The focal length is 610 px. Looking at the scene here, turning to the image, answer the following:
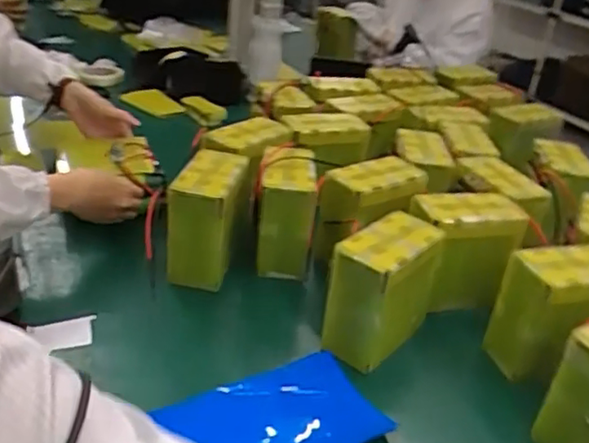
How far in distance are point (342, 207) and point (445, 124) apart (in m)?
0.393

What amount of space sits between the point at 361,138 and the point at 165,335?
1.619 ft

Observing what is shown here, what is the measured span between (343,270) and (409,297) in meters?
0.094

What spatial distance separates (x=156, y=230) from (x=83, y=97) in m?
0.321

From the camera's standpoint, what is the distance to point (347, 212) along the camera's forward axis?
0.845m

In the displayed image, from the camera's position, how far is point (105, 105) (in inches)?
39.76

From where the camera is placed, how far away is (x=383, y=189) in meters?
0.851

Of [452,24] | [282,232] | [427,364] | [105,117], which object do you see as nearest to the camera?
[427,364]

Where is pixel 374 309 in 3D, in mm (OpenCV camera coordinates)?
(88, 97, 676)

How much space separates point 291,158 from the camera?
0.881 metres

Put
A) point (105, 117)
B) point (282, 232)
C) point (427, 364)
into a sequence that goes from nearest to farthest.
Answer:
1. point (427, 364)
2. point (282, 232)
3. point (105, 117)

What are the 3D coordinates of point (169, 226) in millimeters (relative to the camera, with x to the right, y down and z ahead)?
(-168, 7, 822)

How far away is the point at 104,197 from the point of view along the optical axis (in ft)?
2.642

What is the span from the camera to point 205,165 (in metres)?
0.854

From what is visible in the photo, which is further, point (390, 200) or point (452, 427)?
point (390, 200)

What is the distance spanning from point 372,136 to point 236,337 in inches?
19.25

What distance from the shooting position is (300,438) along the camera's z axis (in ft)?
1.897

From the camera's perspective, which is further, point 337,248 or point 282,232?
point 282,232

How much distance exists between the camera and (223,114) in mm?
1304

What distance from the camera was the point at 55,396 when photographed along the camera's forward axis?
34.5cm

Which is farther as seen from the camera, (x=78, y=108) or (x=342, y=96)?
(x=342, y=96)

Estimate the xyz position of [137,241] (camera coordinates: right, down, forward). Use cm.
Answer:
(-22.9, 2.9, 89.3)

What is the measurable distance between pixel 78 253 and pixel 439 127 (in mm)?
673
